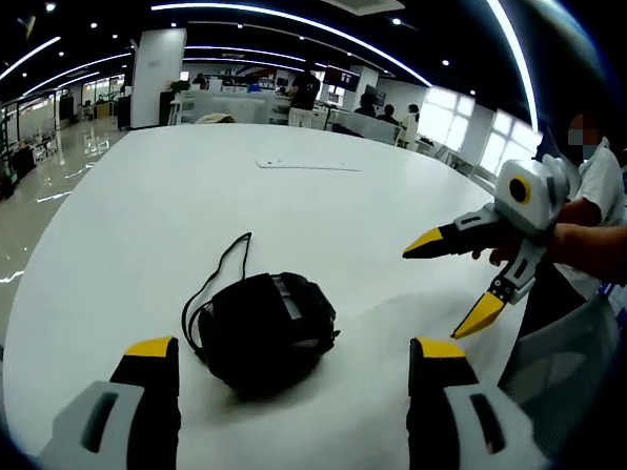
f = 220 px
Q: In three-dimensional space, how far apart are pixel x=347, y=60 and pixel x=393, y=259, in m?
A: About 7.090m, straight-line.
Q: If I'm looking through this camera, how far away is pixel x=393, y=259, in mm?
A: Looks like 312mm.
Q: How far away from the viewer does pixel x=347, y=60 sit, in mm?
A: The depth is 5042mm.
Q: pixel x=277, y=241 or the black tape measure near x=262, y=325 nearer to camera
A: The black tape measure near x=262, y=325 sits closer.
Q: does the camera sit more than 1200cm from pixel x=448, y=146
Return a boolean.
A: false
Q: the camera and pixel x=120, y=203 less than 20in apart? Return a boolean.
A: true
